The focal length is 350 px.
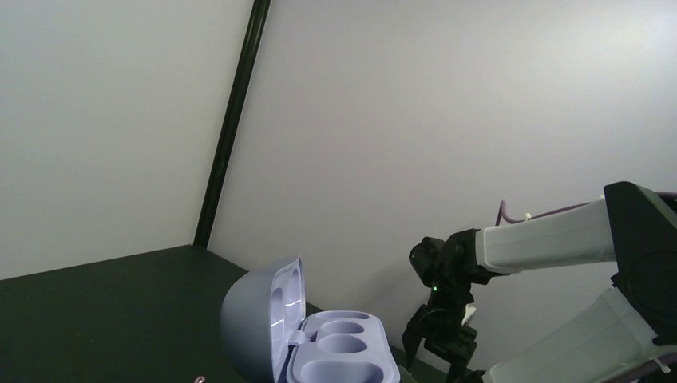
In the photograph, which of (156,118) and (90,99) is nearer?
(90,99)

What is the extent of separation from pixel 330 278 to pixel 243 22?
0.666m

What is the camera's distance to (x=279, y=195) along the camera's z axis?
0.870 m

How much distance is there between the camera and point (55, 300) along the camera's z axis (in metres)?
0.554

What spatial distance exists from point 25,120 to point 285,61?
0.524 m

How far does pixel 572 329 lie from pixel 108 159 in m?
0.790

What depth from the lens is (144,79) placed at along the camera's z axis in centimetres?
68.7

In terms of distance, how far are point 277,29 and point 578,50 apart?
2.155 feet

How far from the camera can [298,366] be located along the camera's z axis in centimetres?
7.2

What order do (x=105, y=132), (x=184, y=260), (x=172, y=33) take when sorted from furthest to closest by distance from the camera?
(x=184, y=260)
(x=172, y=33)
(x=105, y=132)

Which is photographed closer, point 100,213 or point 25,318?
point 25,318

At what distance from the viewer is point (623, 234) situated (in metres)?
0.297

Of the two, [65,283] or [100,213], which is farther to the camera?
[100,213]

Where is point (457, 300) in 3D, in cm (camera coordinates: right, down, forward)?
(17.0, 15.6, 50.9)

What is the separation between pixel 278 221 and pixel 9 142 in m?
0.515

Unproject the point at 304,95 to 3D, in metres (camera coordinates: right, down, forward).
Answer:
(-0.089, -0.239, 0.838)

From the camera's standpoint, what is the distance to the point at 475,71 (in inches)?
27.11

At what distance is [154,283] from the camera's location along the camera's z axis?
0.690 meters

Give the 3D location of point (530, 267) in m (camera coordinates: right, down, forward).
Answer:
(0.223, 0.087, 0.406)

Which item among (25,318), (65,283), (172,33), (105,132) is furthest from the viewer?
(172,33)

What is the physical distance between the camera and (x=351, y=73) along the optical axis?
2.592 feet

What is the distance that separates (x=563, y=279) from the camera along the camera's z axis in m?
0.638

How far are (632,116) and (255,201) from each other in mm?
801
